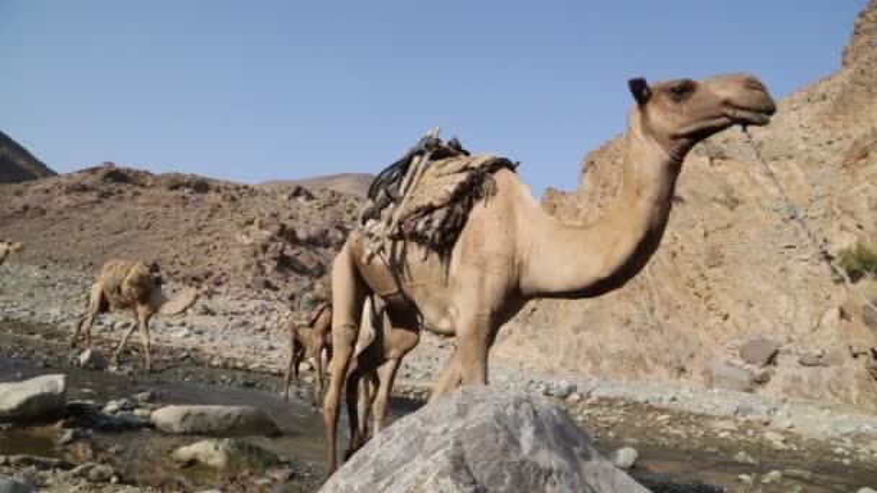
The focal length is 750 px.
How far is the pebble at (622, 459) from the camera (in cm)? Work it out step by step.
Edges: (610, 457), (639, 457)
Real span ≈ 30.8 cm
Span in the image = 639 - 610 = 29 px
Depth = focal length * real span / span in the image = 750 * 30.8 / 29 = 796.6 cm
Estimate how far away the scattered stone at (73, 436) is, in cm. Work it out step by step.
Edges: (57, 441), (86, 430)
Real span ≈ 26.9 cm
Span in the image = sqrt((86 - 57)^2 + (441 - 430)^2) = 31 px
Depth = focal length * real span / span in the image = 750 * 26.9 / 31 = 650.8 cm
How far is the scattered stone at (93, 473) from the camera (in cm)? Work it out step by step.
Edges: (69, 471), (116, 473)
Real span ≈ 31.9 cm
Span in the image = sqrt((116 - 69)^2 + (473 - 471)^2) = 47 px
Depth = focal length * real span / span in the image = 750 * 31.9 / 47 = 509.0 cm
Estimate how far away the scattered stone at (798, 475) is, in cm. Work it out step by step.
Edges: (779, 470), (812, 476)
Real span ≈ 35.7 cm
Span in the image = sqrt((812 - 779)^2 + (476 - 470)^2) = 34 px
Depth = focal length * real span / span in the image = 750 * 35.7 / 34 = 787.5 cm
